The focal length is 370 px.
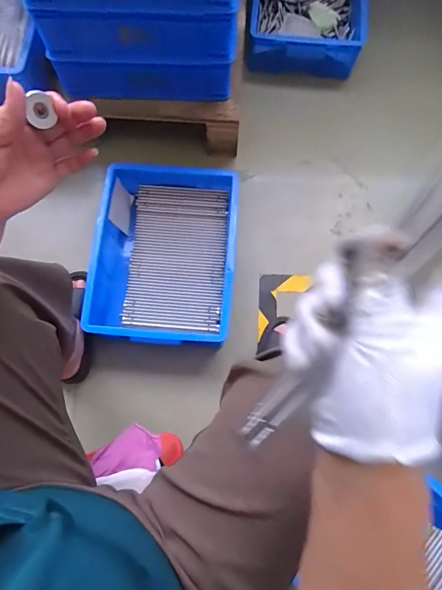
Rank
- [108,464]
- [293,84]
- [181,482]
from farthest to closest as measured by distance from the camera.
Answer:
[293,84] > [108,464] > [181,482]

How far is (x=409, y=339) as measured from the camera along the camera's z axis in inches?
6.66

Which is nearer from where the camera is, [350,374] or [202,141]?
[350,374]

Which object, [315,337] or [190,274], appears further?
[190,274]

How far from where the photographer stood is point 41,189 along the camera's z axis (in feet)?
1.272

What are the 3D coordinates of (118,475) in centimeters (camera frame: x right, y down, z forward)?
(-15.4, 27.2, 53.1)

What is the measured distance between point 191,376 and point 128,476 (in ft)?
1.188

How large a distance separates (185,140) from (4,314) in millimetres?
745

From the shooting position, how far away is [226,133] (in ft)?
3.147

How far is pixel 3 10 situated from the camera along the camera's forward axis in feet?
2.716

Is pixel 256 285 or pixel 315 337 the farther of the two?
pixel 256 285

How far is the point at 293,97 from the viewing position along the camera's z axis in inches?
46.30

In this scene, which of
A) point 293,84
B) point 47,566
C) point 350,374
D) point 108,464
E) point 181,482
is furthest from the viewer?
point 293,84

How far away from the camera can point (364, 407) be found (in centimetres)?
17.8

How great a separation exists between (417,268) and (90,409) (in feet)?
2.585

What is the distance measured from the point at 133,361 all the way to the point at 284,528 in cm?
60.1

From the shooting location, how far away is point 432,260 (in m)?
0.182

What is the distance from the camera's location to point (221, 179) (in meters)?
0.910

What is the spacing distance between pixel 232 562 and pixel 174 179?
2.655 ft

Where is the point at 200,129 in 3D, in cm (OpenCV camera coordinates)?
(-5.4, -41.9, 96.4)

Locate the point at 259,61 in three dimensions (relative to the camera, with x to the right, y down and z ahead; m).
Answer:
(0.109, -0.664, 1.094)

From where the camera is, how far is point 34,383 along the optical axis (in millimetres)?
427

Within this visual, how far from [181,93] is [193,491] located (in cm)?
87.4
